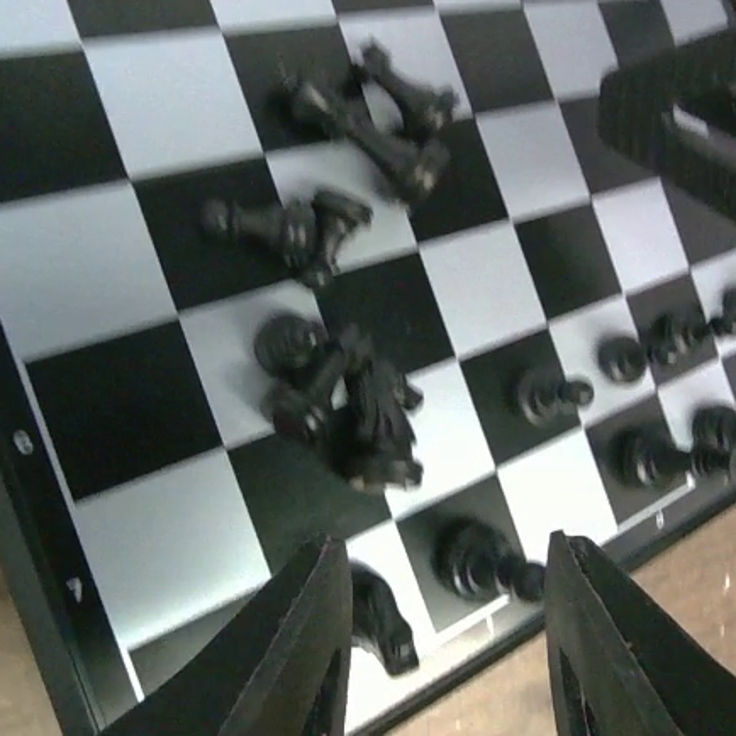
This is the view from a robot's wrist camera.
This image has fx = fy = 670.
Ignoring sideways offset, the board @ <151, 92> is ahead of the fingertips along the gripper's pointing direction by 91 mm.
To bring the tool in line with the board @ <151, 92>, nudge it left.
